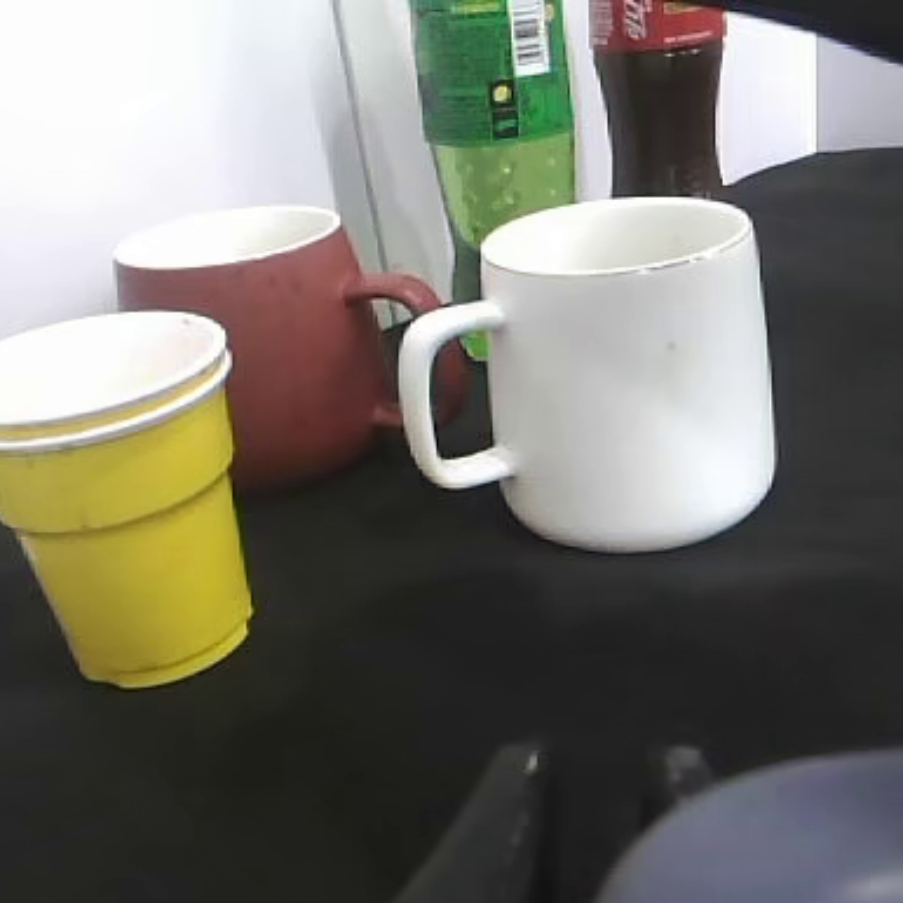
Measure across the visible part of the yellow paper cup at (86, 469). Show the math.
Physical span ≈ 10.2 cm
Endpoints: (74, 319), (105, 683)
Span in pixels = √((105 − 74)² + (683 − 319)²) = 365 px
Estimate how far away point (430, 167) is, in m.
0.573
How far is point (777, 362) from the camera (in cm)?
46.0
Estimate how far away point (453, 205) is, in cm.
48.1
